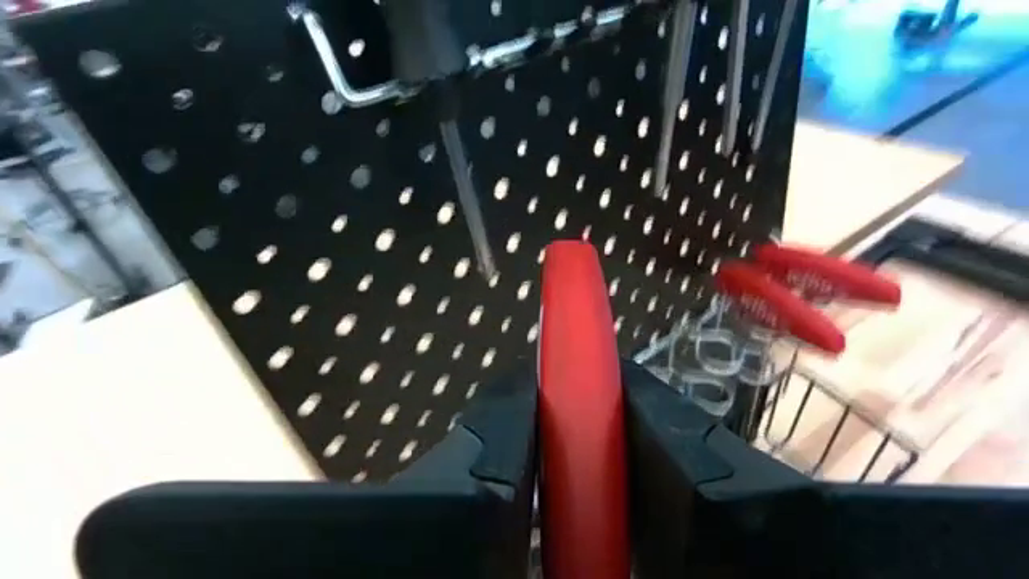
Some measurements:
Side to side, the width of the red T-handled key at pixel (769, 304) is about 2.2 centimeters.
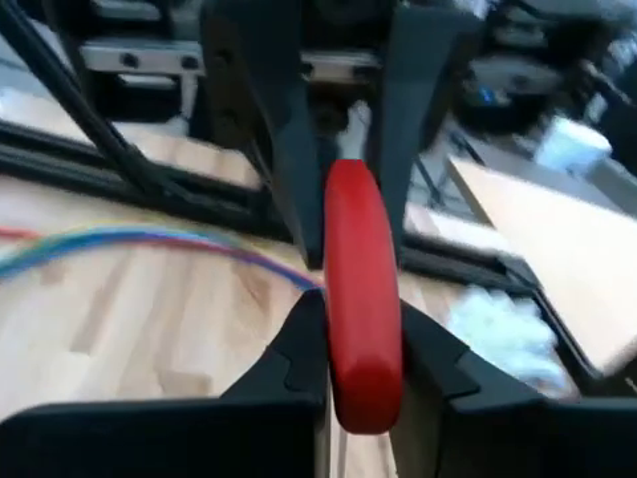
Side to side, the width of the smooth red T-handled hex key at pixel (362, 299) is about 1.4 centimeters.
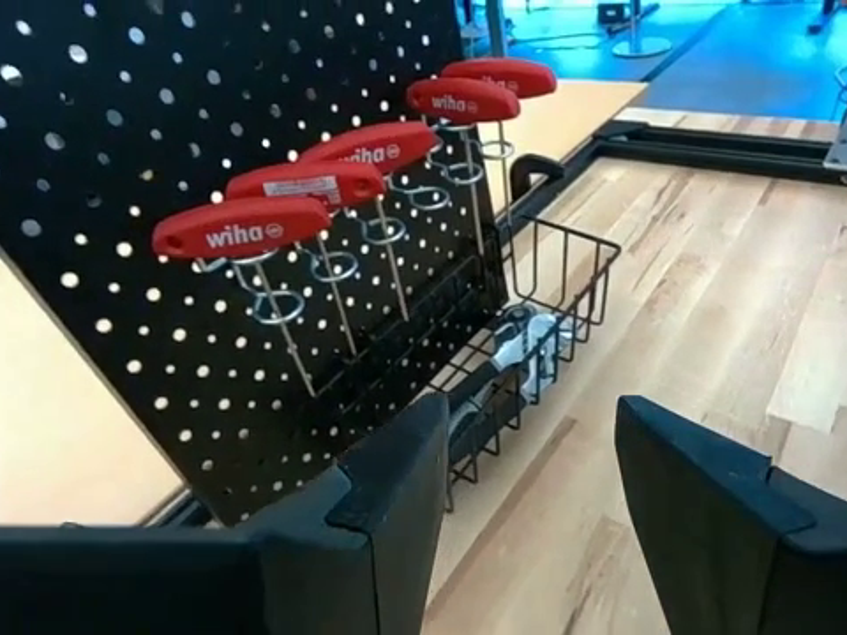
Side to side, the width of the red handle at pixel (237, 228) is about 2.5 centimeters.
